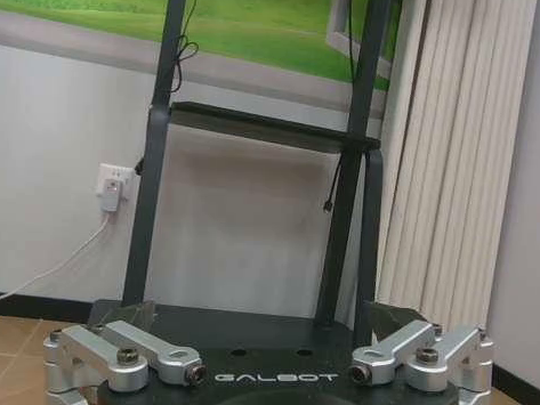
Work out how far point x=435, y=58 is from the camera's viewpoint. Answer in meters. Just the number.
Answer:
1.212
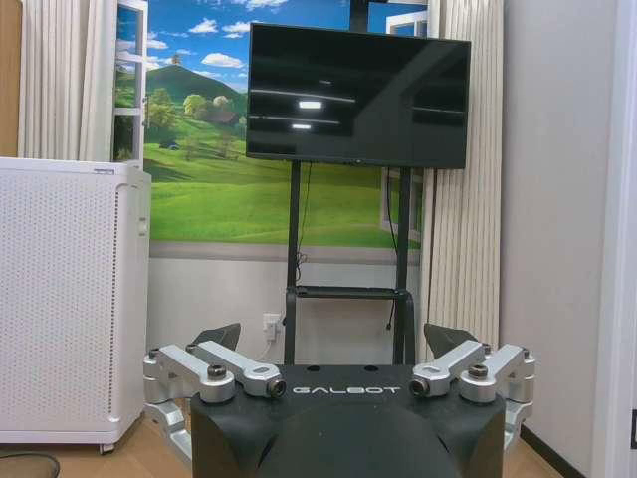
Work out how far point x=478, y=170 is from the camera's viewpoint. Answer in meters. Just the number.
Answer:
1.798
